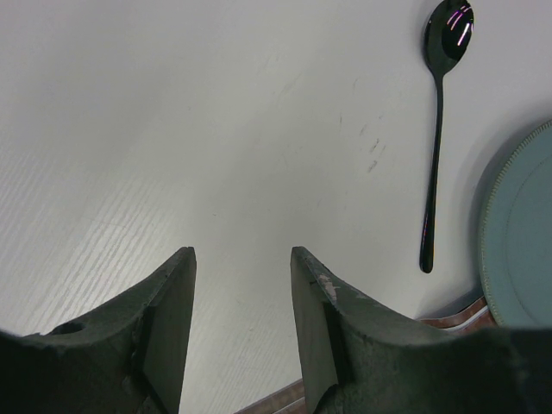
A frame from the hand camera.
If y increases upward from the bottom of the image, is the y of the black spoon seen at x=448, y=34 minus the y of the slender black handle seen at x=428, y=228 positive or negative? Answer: positive
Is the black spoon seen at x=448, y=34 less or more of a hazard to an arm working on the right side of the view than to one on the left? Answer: more
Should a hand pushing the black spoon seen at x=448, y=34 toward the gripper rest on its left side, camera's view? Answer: no
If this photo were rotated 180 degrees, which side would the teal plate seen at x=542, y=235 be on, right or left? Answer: left
